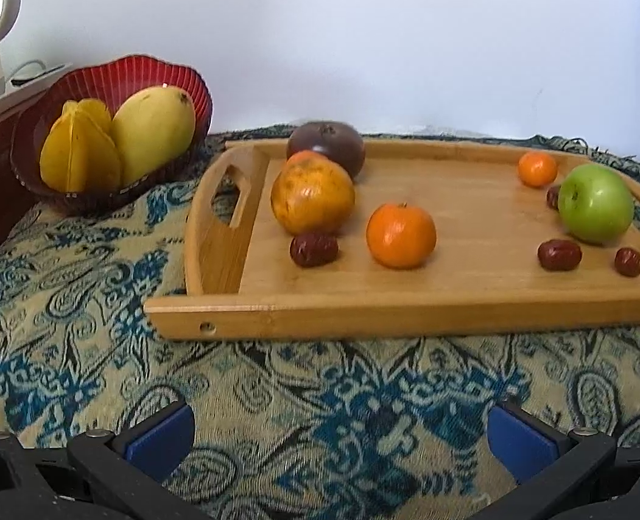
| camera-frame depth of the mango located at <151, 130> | 0.369 meters |
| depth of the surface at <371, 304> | 0.218 meters |
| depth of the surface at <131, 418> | 0.193 meters |
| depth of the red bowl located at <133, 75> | 0.467 meters |
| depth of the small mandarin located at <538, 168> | 0.372 meters |
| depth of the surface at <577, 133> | 0.625 meters |
